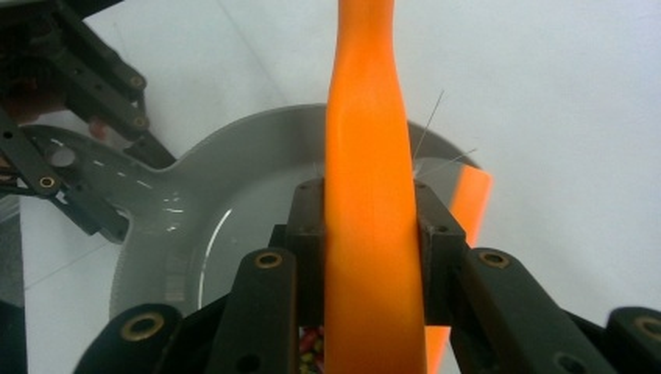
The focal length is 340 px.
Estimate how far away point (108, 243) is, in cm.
20.9
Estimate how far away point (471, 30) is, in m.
0.230
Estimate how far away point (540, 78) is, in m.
0.204
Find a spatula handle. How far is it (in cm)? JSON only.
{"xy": [368, 194], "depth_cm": 8.6}
